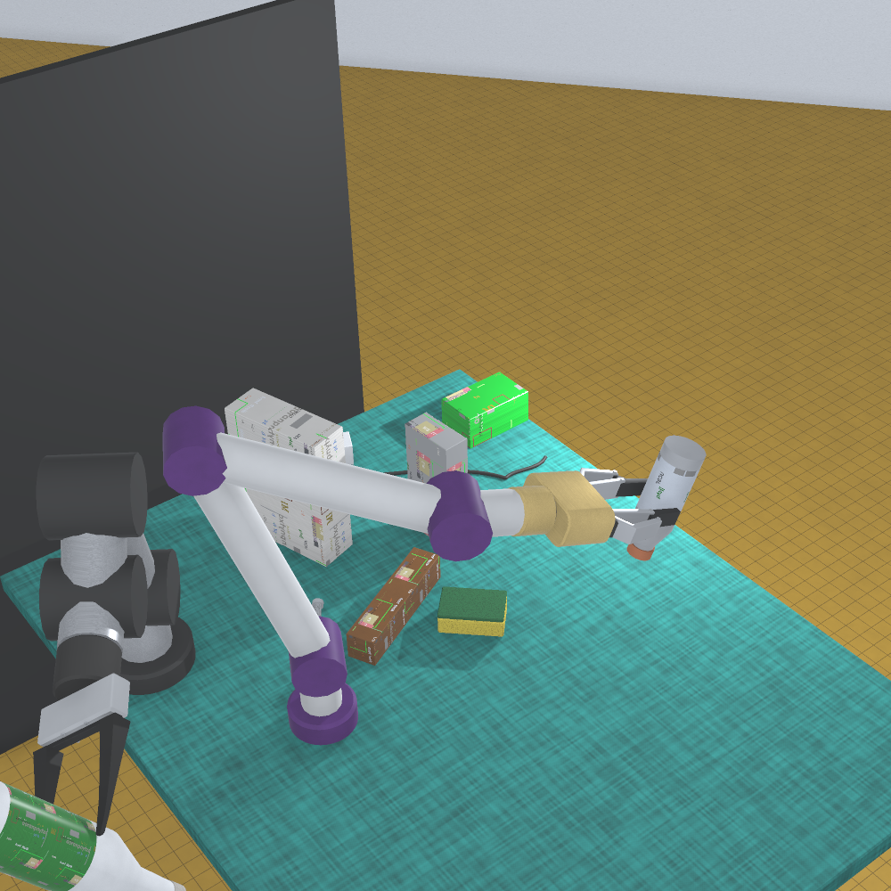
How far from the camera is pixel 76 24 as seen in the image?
5.221m

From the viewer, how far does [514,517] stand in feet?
5.032

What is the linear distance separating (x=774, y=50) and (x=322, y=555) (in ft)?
10.541

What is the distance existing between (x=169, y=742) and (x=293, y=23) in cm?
113.2

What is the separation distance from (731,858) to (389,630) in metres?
0.518

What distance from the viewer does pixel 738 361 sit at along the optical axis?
3.563 metres

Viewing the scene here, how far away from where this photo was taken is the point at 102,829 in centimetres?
145.0

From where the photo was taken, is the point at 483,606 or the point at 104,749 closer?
the point at 104,749

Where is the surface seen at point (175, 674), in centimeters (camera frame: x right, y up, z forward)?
(-34.0, -28.9, 184.2)

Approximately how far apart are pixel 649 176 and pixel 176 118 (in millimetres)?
2367

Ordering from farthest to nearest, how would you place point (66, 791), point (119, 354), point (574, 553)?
point (66, 791)
point (119, 354)
point (574, 553)

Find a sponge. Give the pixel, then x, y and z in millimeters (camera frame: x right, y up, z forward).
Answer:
(472,611), at (35, -216, 1900)

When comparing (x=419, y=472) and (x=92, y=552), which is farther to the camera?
(x=419, y=472)

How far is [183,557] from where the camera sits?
80.63 inches

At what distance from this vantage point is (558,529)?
156.3 centimetres

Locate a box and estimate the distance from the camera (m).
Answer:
(393, 606), 1.899 m

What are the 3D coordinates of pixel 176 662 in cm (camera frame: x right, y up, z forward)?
(-33.8, -27.3, 183.9)

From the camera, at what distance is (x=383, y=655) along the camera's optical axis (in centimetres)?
188.7

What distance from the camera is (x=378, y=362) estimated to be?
359.9cm
